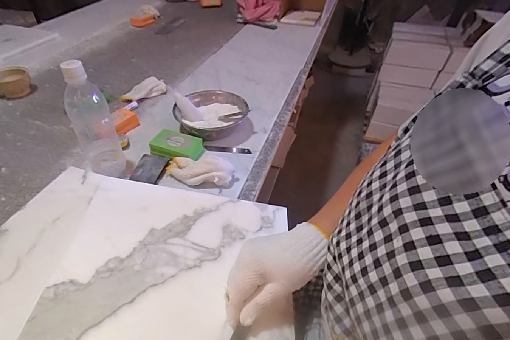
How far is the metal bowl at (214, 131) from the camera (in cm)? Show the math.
Endpoints: (172, 112), (248, 112)
Real size ≈ 17.6 cm
Size in the image = 248 − 172 = 76 px
Focal length ≈ 280 px
Depth = focal length × real size / size in the image = 280 × 17.6 / 76 = 64.8 cm
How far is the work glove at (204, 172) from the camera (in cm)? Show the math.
Endpoints: (166, 170), (233, 171)
Real size ≈ 12.4 cm
Size in the image = √((233 − 166)² + (171 − 170)²) = 67 px
Depth = focal length × real size / size in the image = 280 × 12.4 / 67 = 51.8 cm
